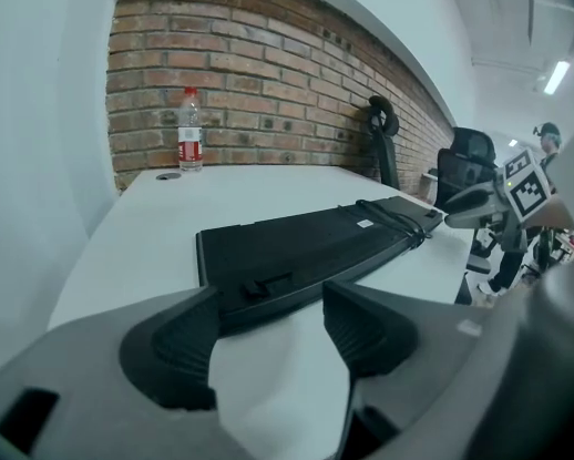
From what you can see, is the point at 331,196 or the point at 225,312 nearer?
the point at 225,312

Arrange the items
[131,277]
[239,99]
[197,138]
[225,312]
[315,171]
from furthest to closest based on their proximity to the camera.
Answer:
1. [315,171]
2. [239,99]
3. [197,138]
4. [131,277]
5. [225,312]

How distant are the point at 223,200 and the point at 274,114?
1.314 ft

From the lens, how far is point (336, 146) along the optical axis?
0.698m

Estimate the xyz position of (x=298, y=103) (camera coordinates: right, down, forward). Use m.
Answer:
(0.053, -0.452, 0.506)

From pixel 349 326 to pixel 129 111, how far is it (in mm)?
602

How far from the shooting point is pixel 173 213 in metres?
0.223

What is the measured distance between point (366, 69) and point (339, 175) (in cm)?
58.1

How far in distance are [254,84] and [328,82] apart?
0.321 meters

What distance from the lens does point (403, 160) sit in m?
1.103

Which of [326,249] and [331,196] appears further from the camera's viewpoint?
[331,196]

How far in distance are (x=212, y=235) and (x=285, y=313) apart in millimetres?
111

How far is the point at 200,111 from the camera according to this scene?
325mm

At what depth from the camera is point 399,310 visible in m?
0.054

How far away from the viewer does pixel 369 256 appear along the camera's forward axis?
0.470 feet

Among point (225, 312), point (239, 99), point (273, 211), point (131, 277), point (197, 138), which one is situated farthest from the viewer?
point (239, 99)

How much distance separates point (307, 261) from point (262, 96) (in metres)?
0.548

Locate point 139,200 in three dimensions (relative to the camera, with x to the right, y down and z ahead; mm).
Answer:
(-269, -47, 235)

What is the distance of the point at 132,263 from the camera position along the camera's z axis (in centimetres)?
13.3

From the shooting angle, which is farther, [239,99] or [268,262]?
[239,99]

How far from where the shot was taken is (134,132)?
0.991 feet

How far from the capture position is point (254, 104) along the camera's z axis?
0.437 m

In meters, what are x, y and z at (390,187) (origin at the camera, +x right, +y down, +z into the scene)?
(0.384, -0.144, 0.563)
